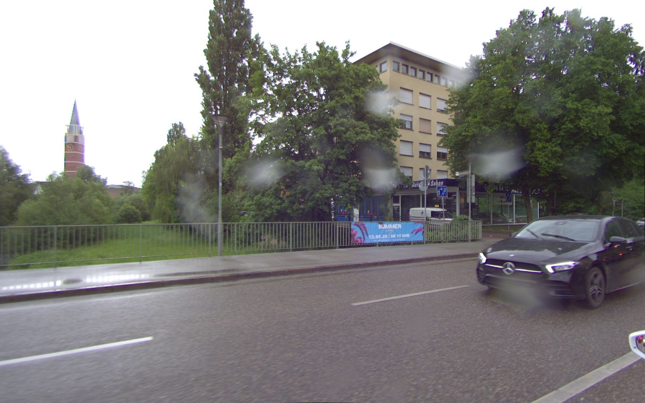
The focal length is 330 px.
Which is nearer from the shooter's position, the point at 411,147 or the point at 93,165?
the point at 411,147

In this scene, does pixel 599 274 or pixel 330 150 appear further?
pixel 330 150

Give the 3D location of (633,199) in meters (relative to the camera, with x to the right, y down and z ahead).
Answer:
(41.69, -0.60, 44.67)

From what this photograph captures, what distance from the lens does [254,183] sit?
75.9 feet

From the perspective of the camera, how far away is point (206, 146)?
2083 inches

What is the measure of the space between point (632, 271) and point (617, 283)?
128cm

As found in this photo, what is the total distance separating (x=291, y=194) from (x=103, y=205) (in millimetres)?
49723

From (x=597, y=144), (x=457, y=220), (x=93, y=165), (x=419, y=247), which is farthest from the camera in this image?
(x=93, y=165)

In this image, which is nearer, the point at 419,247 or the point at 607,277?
the point at 607,277

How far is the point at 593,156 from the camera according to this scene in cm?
2015

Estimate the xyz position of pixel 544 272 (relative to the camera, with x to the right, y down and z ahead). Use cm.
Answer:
(373, 112, 562)

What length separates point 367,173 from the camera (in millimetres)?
22977

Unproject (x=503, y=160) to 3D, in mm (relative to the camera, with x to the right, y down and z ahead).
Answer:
(13726, -3203, 25392)

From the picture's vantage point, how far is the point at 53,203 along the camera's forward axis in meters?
44.8

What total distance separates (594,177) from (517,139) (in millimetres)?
5684

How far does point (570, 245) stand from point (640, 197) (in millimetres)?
53640

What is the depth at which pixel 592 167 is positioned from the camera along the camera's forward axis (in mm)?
22349

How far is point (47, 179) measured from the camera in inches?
1781

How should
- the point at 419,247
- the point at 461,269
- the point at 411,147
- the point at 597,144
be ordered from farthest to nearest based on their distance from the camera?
the point at 411,147, the point at 597,144, the point at 419,247, the point at 461,269

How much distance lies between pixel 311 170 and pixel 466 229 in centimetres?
876

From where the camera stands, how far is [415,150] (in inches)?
1468

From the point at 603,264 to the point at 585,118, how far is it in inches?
696

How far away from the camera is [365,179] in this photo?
20250 mm
